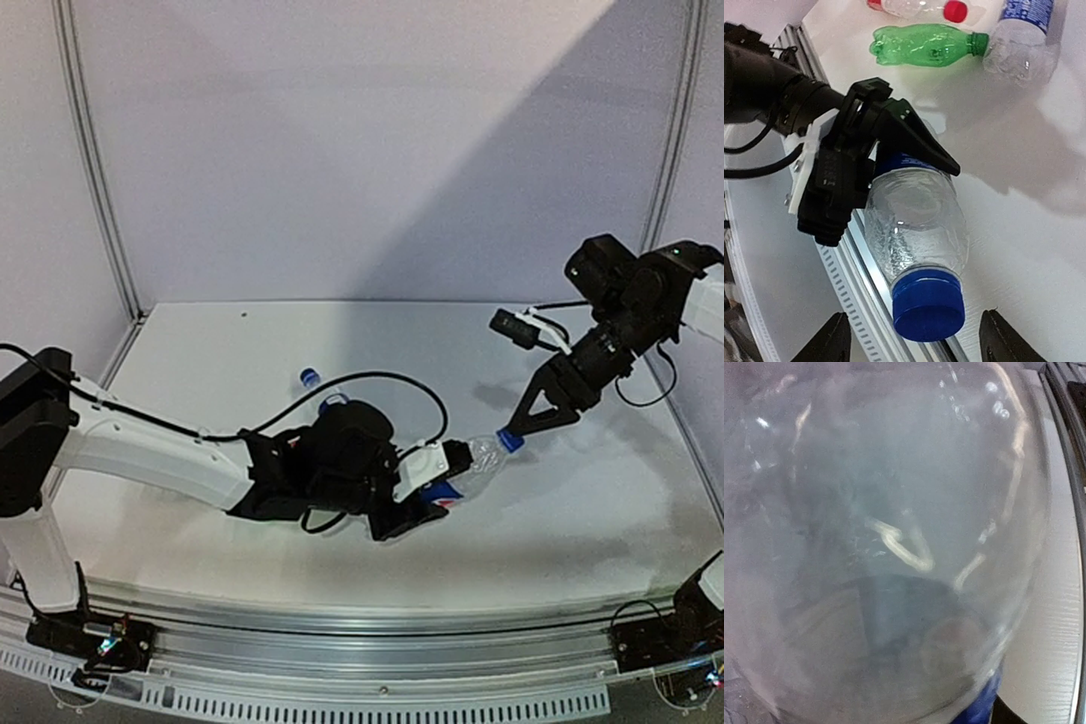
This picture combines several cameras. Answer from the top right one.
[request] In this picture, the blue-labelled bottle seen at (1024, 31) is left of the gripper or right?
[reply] right
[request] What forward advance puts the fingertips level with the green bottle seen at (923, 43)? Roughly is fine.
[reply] 12 in
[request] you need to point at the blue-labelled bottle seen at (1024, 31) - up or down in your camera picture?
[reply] up
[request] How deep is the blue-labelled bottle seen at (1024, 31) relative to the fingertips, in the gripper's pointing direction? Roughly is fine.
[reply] 9 in
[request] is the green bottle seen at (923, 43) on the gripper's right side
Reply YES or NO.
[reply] YES
